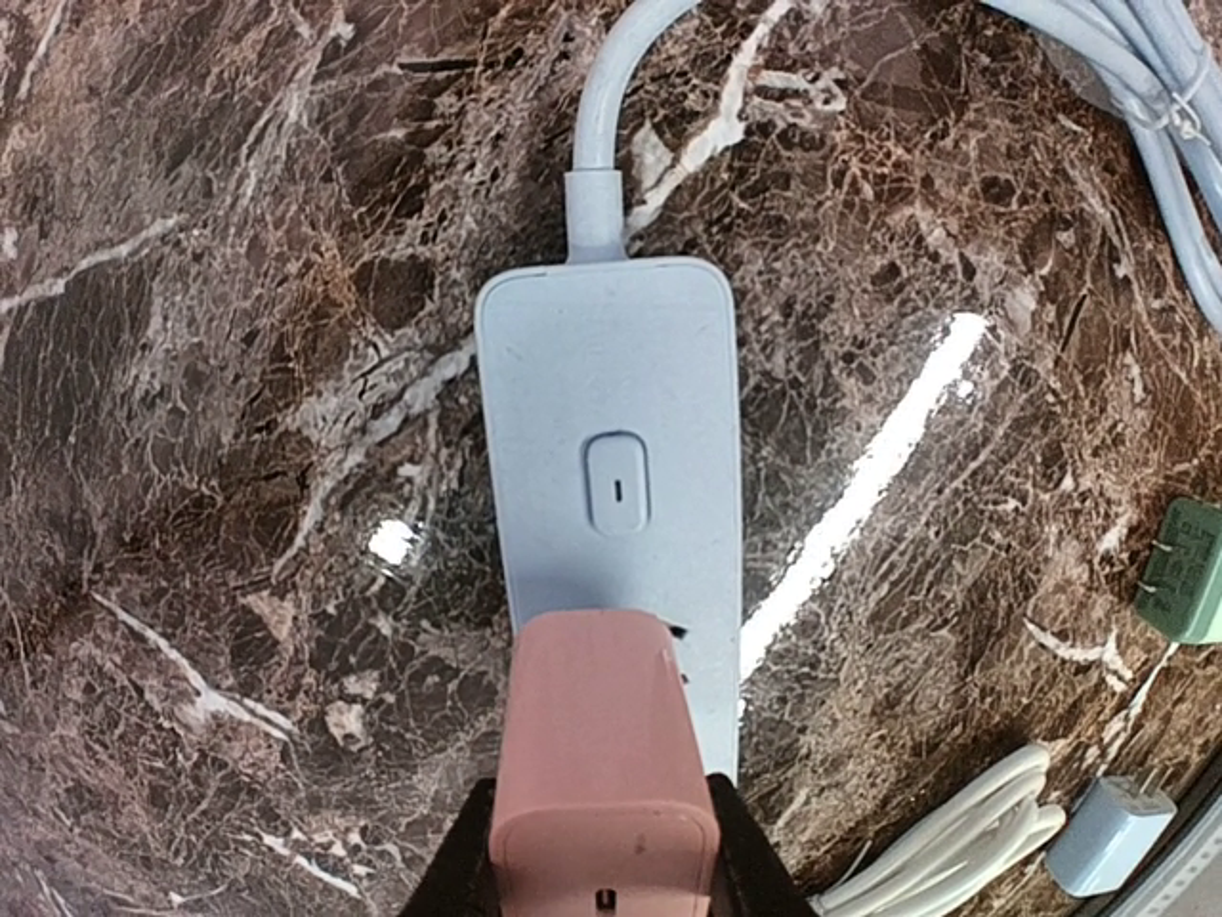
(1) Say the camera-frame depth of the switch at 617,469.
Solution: 0.112 meters.
